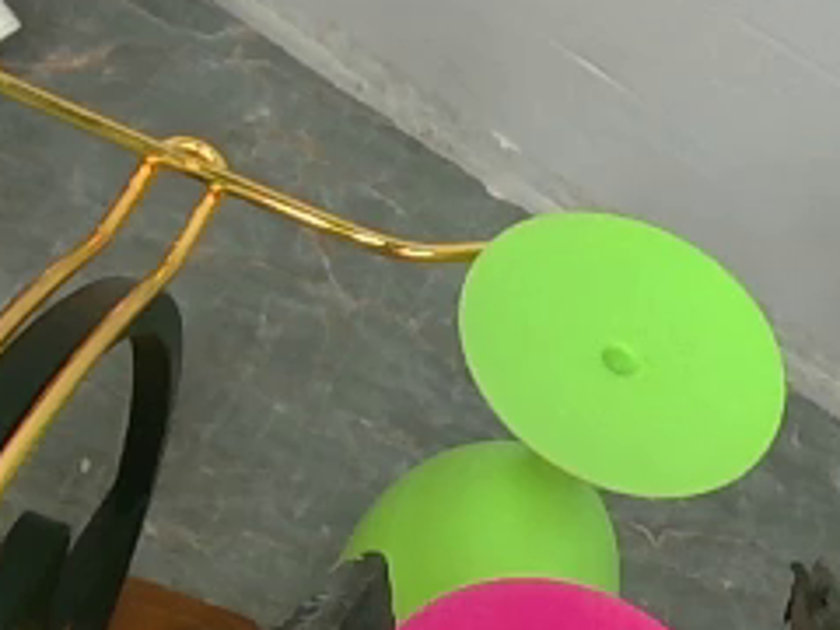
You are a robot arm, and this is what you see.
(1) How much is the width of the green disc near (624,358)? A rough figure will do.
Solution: 7cm
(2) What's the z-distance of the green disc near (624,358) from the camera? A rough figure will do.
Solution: 30cm
